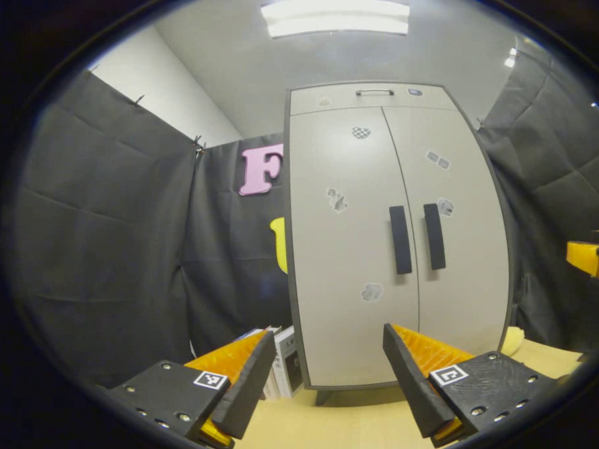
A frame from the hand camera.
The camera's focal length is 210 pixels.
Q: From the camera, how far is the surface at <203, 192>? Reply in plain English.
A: It's about 1121 mm away.
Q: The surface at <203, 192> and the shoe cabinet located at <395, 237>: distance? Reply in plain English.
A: I'd say 1081 mm.
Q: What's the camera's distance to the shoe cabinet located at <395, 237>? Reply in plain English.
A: Roughly 377 mm from the viewpoint.
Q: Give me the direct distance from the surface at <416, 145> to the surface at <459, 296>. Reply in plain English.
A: approx 438 mm
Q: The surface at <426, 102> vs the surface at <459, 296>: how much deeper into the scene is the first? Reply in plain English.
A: Approximately 110 mm.
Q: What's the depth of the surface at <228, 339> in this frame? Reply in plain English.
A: Close to 944 mm.
